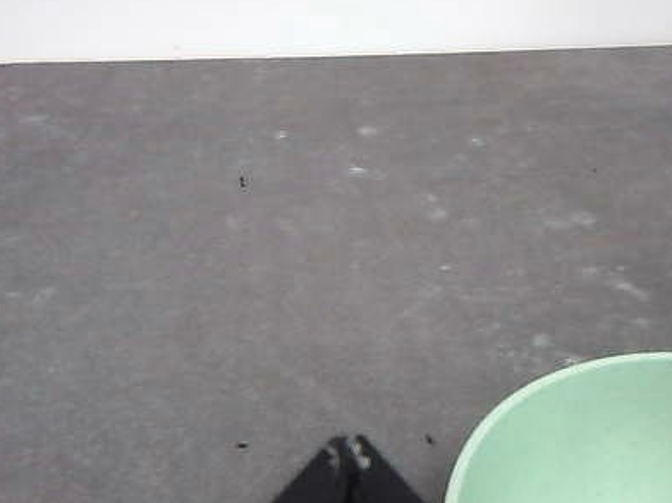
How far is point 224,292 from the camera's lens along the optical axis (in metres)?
0.403

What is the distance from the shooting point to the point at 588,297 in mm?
397

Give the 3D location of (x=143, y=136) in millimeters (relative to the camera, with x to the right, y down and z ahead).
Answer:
(-144, -86, 596)

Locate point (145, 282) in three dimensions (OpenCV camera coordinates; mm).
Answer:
(-100, 16, 412)

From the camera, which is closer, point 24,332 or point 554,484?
point 554,484

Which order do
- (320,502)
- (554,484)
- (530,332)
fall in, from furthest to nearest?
1. (530,332)
2. (554,484)
3. (320,502)

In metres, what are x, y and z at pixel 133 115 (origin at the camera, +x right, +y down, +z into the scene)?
(-0.161, -0.108, 0.635)

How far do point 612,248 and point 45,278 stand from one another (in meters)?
0.312

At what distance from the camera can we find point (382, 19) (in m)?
0.781

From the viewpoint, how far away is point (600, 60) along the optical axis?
0.763 metres

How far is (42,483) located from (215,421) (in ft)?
0.225

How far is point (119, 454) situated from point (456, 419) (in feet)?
0.443

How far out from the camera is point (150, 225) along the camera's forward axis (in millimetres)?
468

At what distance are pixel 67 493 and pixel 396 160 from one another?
34.3 cm

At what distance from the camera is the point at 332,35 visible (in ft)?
2.572

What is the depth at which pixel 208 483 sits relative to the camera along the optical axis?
0.941ft

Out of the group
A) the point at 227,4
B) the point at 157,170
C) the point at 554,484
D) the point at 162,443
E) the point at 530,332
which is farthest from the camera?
the point at 227,4

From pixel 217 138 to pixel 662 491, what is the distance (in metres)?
0.434

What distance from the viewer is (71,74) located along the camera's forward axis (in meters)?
0.730

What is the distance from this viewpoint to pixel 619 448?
23.3 cm

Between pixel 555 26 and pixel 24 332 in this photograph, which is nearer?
pixel 24 332

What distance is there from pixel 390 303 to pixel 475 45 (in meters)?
0.483

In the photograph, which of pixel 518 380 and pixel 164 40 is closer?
pixel 518 380
